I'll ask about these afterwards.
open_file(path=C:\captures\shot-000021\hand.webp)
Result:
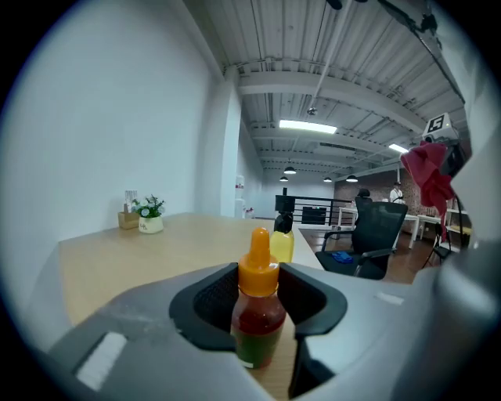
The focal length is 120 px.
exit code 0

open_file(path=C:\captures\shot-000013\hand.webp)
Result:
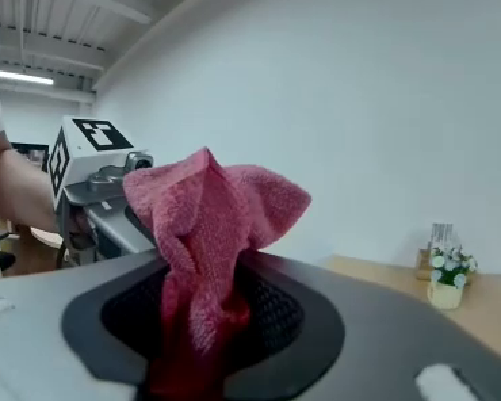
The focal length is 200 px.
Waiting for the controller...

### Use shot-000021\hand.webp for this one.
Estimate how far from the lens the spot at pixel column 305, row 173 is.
14.0 feet

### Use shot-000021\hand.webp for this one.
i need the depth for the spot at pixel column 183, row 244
1.3 feet

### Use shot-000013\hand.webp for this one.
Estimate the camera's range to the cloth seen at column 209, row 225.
0.3 feet

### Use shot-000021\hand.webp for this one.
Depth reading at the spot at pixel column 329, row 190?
13.7 feet

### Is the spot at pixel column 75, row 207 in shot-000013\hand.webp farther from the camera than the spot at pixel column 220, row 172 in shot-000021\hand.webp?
nope

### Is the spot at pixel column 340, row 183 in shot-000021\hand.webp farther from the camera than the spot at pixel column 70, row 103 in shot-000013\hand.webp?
yep

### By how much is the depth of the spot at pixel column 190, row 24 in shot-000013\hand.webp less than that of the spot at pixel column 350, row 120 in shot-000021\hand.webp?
2.5 feet

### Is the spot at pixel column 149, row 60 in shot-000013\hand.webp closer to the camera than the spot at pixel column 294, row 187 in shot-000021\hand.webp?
yep

